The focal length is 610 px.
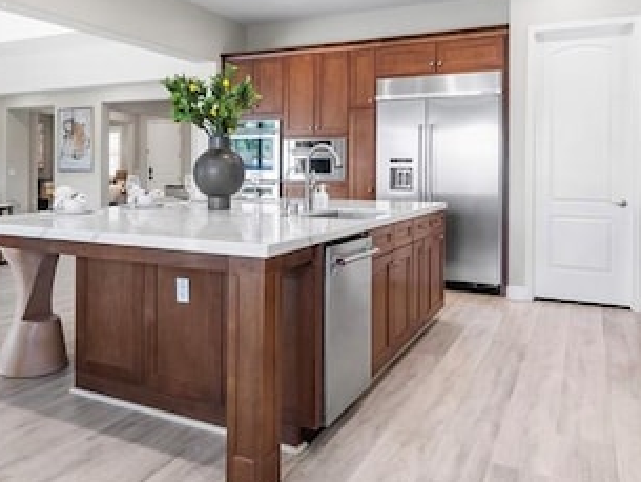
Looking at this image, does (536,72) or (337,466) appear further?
(536,72)

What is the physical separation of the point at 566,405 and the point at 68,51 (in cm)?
737

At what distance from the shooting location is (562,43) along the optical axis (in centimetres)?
538

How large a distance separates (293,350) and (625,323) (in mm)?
3281

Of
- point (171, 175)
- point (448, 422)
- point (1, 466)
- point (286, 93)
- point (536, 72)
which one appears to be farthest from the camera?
point (171, 175)

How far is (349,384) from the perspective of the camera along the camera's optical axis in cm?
291

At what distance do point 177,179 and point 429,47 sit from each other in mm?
7853

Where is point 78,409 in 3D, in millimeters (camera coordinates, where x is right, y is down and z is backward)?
(-1167, 798, -2919)

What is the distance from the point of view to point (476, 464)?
261 centimetres

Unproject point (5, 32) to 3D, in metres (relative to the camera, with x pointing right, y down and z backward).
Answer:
(-3.83, -2.52, -6.78)

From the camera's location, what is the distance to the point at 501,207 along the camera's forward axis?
5720 mm

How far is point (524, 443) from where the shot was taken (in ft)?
9.26

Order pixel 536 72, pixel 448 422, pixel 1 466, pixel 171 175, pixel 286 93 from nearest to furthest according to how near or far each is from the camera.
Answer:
pixel 1 466 < pixel 448 422 < pixel 536 72 < pixel 286 93 < pixel 171 175

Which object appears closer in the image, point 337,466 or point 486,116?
point 337,466

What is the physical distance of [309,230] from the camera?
251cm

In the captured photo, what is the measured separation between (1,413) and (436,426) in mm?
2002

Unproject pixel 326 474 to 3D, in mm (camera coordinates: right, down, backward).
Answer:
(6, 864, -2448)

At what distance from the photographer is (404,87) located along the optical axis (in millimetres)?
5940

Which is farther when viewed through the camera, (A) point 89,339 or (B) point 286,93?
(B) point 286,93

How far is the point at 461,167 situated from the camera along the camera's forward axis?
19.0 ft

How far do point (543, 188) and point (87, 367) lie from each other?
4.11m

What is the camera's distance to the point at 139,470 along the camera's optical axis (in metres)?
2.38

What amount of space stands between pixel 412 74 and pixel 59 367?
415 cm
